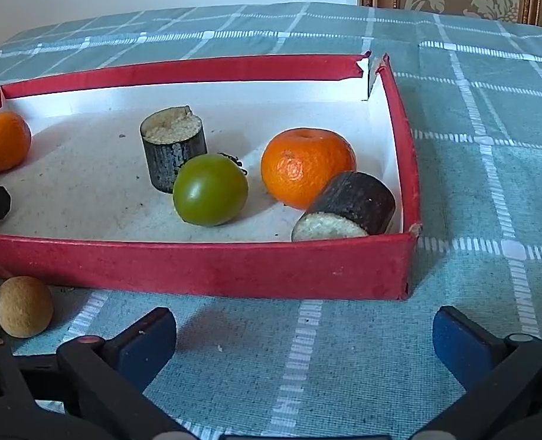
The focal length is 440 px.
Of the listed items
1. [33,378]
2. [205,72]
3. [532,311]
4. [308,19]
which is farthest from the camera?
[308,19]

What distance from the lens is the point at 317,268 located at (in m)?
0.157

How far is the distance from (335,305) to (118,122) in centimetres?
21.9

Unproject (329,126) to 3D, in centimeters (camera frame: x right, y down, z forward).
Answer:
(3.7, -6.0, 27.8)

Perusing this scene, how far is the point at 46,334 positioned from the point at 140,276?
5.0 centimetres

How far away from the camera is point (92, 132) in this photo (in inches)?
11.73

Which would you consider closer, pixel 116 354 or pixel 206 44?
pixel 116 354

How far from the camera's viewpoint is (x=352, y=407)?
0.442 feet

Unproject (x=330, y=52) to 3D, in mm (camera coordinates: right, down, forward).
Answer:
(57, -165, 409)

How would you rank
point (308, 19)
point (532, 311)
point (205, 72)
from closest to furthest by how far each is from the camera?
point (532, 311) < point (205, 72) < point (308, 19)

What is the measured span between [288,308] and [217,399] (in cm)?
4.7

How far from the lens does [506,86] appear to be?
0.332 metres

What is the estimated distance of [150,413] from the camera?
0.066 meters

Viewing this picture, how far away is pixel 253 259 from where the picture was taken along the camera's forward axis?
0.508 feet

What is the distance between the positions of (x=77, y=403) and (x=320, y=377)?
86mm

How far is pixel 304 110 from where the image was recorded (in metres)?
0.296

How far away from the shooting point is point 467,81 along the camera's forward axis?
1.116 feet

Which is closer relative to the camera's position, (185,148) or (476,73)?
(185,148)

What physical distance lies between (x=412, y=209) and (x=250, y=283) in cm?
6.8

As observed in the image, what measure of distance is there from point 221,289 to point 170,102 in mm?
194

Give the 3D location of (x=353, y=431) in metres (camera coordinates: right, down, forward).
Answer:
(0.025, 0.068, 0.127)

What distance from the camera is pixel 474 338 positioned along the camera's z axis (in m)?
0.100
